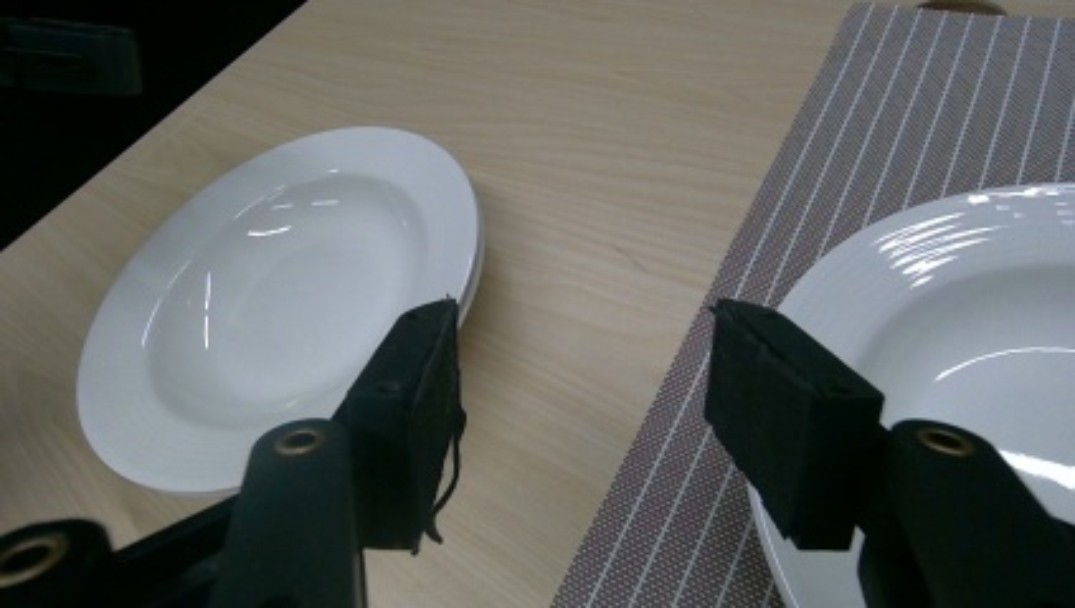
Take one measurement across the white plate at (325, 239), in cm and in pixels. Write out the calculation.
Actual size ~ 20.8 cm
Opposite edges: (88, 437), (455, 160)
Size in the image = sqrt((455 - 88)**2 + (437 - 160)**2) = 460 px
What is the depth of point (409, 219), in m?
0.291
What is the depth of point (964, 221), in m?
0.204
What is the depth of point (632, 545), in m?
0.201
